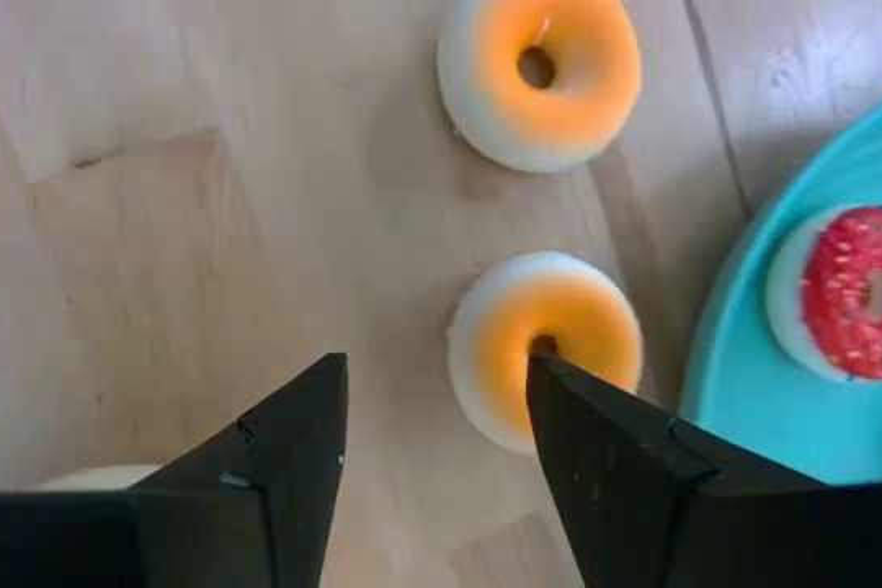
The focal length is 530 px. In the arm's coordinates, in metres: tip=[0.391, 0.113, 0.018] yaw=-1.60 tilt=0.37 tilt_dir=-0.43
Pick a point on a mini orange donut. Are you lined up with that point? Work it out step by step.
Mini orange donut: pixel (541, 296)
Where the gripper would land: (427, 364)
Error right in the image ≈ 0.023 m
Error up in the image ≈ 0.018 m
Image right, in the arm's axes = (cos(yaw), sin(yaw)) = (cos(-1.60), sin(-1.60)) = (-0.029, -1.000)
Image up, in the arm's axes = (-sin(yaw), cos(yaw)) = (1.000, -0.029)
Move = error right × image right + error up × image up = 0.023 × (-0.029, -1.000) + 0.018 × (1.000, -0.029) = (0.017, -0.024) m
Target = tip + move = (0.391, 0.113) + (0.017, -0.024) = (0.408, 0.089) m
Distance to move = √(0.017² + (-0.024)²) = 0.029 m
Lined up (within 0.02 m)? 0.029 ≥ 0.02, so no
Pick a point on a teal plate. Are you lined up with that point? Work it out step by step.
Teal plate: pixel (838, 430)
Where the gripper would land: (427, 364)
Error right in the image ≈ 0.133 m
Error up in the image ≈ -0.026 m
Image right, in the arm's axes = (cos(yaw), sin(yaw)) = (cos(-1.60), sin(-1.60)) = (-0.029, -1.000)
Image up, in the arm's axes = (-sin(yaw), cos(yaw)) = (1.000, -0.029)
Move = error right × image right + error up × image up = 0.133 × (-0.029, -1.000) + (-0.026) × (1.000, -0.029) = (-0.030, -0.132) m
Target = tip + move = (0.391, 0.113) + (-0.030, -0.132) = (0.361, -0.019) m
Distance to move = √((-0.030)² + (-0.132)²) = 0.135 m
Lined up (within 0.02 m)? 0.135 ≥ 0.02, so no
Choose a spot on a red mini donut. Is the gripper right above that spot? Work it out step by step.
Red mini donut: pixel (871, 239)
Where the gripper would land: (427, 364)
Error right in the image ≈ 0.118 m
Error up in the image ≈ 0.031 m
Image right, in the arm's axes = (cos(yaw), sin(yaw)) = (cos(-1.60), sin(-1.60)) = (-0.029, -1.000)
Image up, in the arm's axes = (-sin(yaw), cos(yaw)) = (1.000, -0.029)
Move = error right × image right + error up × image up = 0.118 × (-0.029, -1.000) + 0.031 × (1.000, -0.029) = (0.028, -0.119) m
Target = tip + move = (0.391, 0.113) + (0.028, -0.119) = (0.419, -0.006) m
Distance to move = √(0.028² + (-0.119)²) = 0.122 m
Lined up (within 0.02 m)? 0.122 ≥ 0.02, so no
